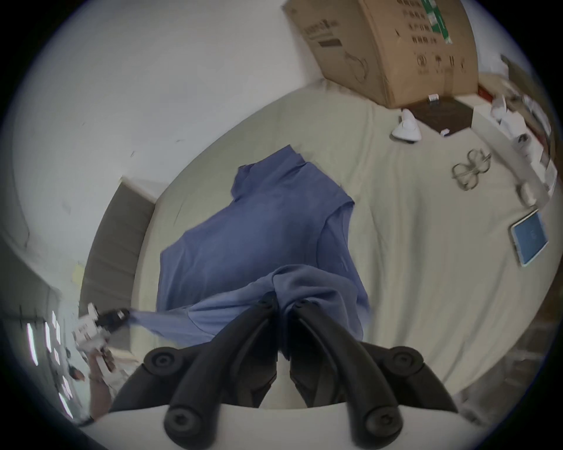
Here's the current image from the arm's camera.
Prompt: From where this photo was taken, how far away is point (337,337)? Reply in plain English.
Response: The distance from the camera to point (337,337) is 6 centimeters.

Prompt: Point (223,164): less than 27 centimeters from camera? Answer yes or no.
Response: No.

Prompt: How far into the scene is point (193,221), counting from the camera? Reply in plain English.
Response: In camera coordinates, point (193,221) has a depth of 53 centimeters.

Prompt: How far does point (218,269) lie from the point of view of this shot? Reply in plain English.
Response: The camera sees point (218,269) at a depth of 36 centimeters.

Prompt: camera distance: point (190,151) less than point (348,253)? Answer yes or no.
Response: No.

